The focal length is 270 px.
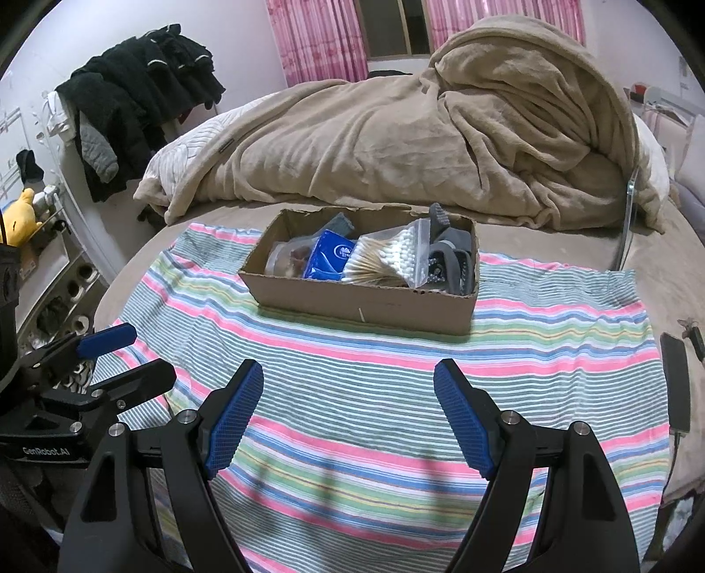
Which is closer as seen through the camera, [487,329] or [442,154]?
[487,329]

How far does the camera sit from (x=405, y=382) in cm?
23.1

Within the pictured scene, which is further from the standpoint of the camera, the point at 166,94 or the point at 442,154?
the point at 166,94

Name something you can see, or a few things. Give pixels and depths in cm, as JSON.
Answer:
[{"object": "cardboard box", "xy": [366, 309], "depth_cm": 26.0}, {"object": "blue packet", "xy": [328, 258], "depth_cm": 28.5}]

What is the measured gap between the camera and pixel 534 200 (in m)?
0.359

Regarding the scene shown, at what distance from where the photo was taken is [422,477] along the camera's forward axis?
171 mm

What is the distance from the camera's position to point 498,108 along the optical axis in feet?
1.074

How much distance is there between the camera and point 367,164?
43.8 centimetres

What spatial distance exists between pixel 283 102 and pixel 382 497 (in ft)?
2.296

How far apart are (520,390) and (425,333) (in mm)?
114

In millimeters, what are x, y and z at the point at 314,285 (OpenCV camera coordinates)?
(-31, 0, 254)

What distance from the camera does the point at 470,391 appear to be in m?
0.086

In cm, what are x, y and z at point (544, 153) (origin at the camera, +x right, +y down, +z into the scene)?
(33.0, -22.1, 31.9)

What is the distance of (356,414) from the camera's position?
218mm

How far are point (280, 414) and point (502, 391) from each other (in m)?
0.212

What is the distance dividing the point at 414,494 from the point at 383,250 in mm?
227

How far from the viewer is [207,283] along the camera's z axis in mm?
384

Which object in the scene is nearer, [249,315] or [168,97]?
[249,315]
